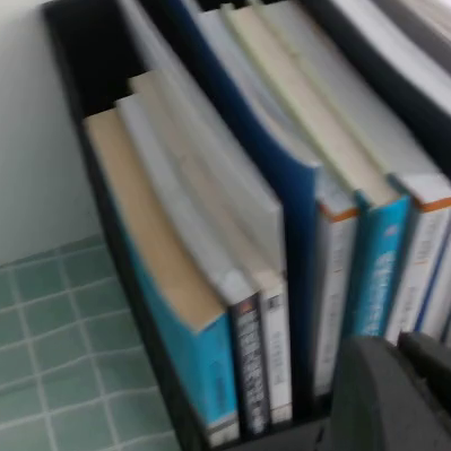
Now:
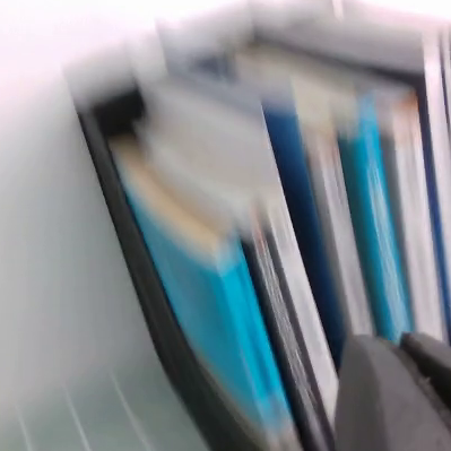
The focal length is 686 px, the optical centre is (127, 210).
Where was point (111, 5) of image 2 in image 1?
out of view
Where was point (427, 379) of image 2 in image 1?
on the gripper
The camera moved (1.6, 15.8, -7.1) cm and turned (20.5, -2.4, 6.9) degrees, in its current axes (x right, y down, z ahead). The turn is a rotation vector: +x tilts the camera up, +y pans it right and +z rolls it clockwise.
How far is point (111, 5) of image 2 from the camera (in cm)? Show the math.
In image 1: out of view, so can't triangulate
Depth by eye ≈ 59.2 cm
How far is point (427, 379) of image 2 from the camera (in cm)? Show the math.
In image 1: it moves with the camera, so can't triangulate
Depth by eye ≈ 9.6 cm
